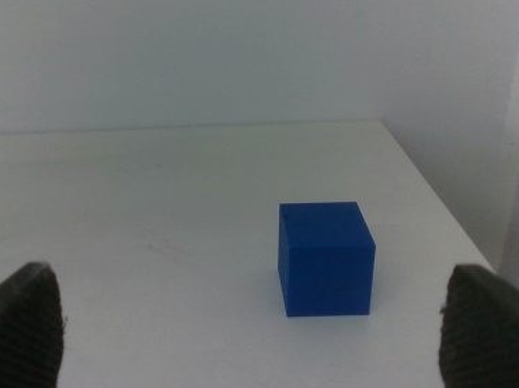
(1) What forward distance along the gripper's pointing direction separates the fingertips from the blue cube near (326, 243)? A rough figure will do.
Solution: 22 centimeters
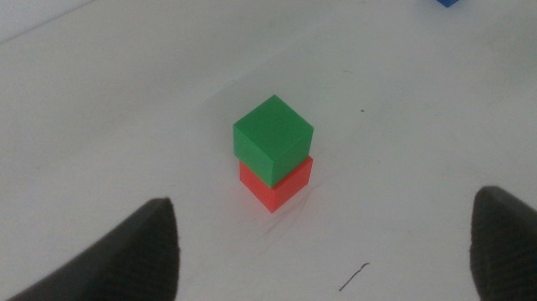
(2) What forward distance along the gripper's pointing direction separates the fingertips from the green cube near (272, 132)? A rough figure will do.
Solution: 27 centimeters
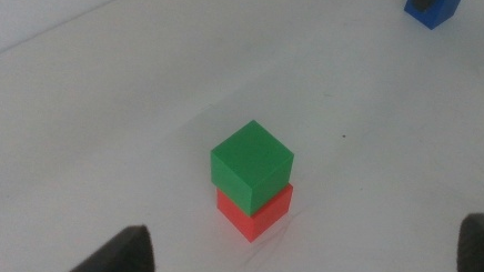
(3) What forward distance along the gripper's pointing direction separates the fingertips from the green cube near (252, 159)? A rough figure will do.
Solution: 27 centimeters
